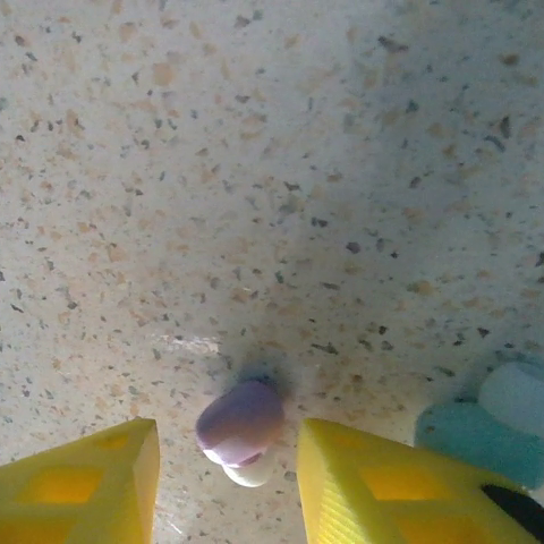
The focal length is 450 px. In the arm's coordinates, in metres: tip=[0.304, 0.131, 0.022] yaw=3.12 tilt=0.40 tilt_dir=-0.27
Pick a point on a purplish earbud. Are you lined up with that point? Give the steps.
Purplish earbud: at (241, 417)
Spot straight below the gripper: (227, 441)
Gap right in the picture ≈ 0.002 m
Gap up in the picture ≈ 0.004 m
Picture right, in the arm's axes = (cos(yaw), sin(yaw)) = (cos(3.12), sin(3.12)) = (-1.000, 0.022)
Picture up, in the arm's axes = (-sin(yaw), cos(yaw)) = (-0.022, -1.000)
Move = gap right × picture right + gap up × picture up = 0.002 × (-1.000, 0.022) + 0.004 × (-0.022, -1.000) = (-0.002, -0.004) m
Target = tip + move = (0.304, 0.131) + (-0.002, -0.004) = (0.302, 0.127) m
Distance to move = √((-0.002)² + (-0.004)²) = 0.004 m
Lined up (within 0.02 m)? 0.004 < 0.02, so yes
